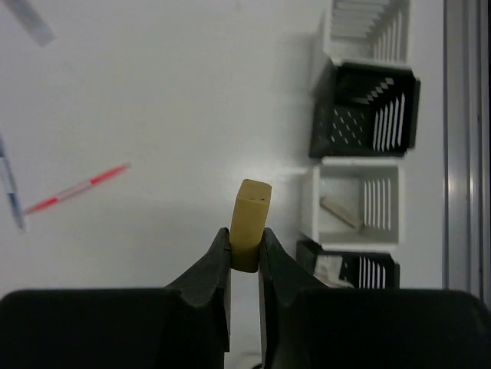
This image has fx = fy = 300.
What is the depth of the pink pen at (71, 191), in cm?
38.9
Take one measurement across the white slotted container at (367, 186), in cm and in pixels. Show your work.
Physical size ≈ 8.4 cm
Edges: (352, 250), (353, 158)
Size in pixels = √((353 − 352)² + (250 − 158)²) = 92 px
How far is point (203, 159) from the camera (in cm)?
38.7
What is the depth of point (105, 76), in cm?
39.1
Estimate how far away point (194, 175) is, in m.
0.387
